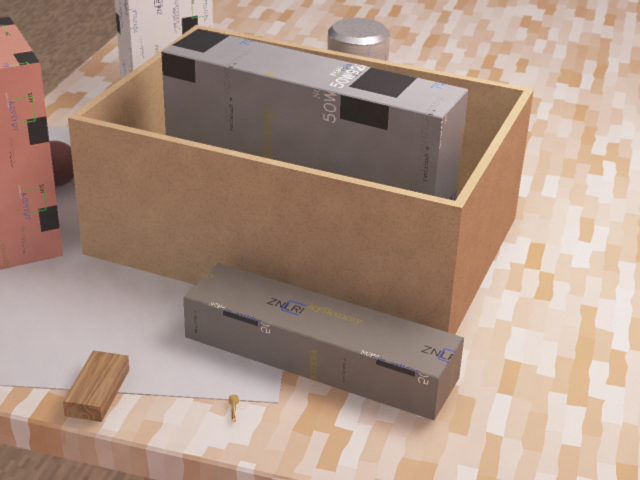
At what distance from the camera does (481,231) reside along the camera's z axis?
0.80 metres

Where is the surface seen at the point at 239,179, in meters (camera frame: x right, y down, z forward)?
(-0.057, -0.042, 0.778)

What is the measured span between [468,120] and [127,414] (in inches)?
14.64

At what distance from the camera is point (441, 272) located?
0.75 metres

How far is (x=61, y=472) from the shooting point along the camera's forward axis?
6.388ft

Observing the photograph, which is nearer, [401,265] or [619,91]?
[401,265]

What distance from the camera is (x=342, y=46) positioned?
3.032 feet

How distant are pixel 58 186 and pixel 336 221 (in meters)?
0.31

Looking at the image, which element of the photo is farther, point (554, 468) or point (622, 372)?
point (622, 372)

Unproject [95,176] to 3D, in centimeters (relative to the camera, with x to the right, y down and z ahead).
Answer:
(-16.8, -4.8, 83.0)

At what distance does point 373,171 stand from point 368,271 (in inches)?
2.77

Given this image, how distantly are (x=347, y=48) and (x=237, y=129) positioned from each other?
157mm

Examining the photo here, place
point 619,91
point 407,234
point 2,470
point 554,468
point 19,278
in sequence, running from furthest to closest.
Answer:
point 2,470
point 619,91
point 19,278
point 407,234
point 554,468

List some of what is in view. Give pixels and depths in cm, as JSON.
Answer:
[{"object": "box", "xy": [325, 339], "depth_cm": 73.4}]

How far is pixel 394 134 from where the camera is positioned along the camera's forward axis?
756 millimetres

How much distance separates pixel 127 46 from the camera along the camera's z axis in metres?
1.03

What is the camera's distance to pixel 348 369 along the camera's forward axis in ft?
2.41

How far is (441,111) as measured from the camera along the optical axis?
2.430 feet
